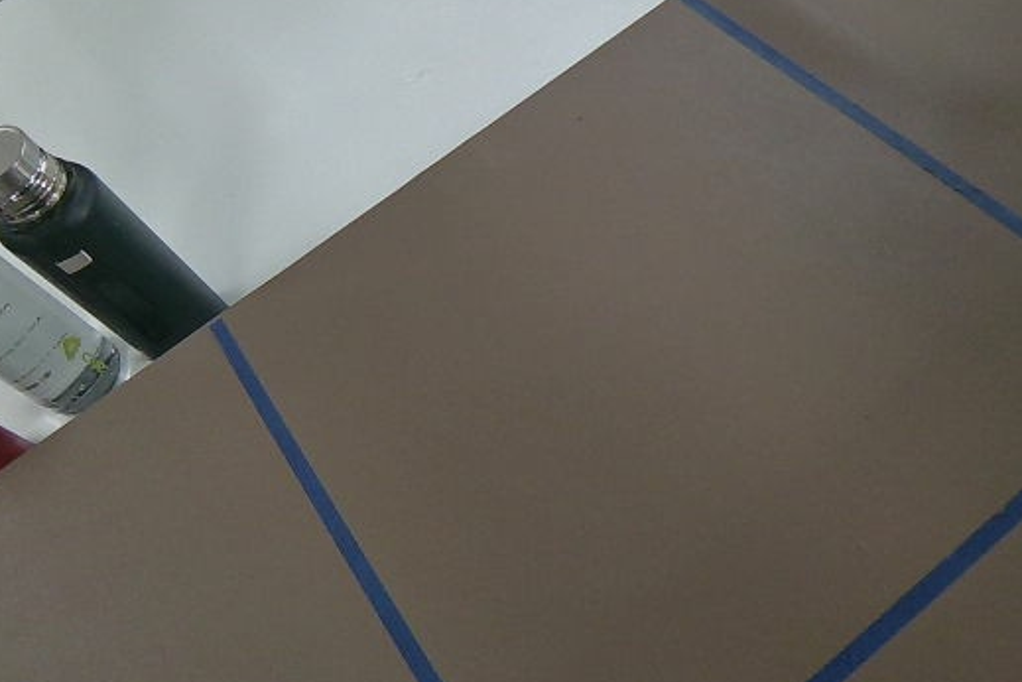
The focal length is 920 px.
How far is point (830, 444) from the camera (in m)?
0.475
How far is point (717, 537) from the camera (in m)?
0.463
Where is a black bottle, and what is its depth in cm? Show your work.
Pixel: (56, 213)
Endpoints: (45, 279), (120, 201)
Size in the image = sqrt((120 - 45)**2 + (279 - 201)**2) = 108 px
Physical size ~ 6.7 cm
Depth = focal length * physical size / size in the image = 920 * 6.7 / 108 = 57.1 cm
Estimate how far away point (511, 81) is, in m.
0.805
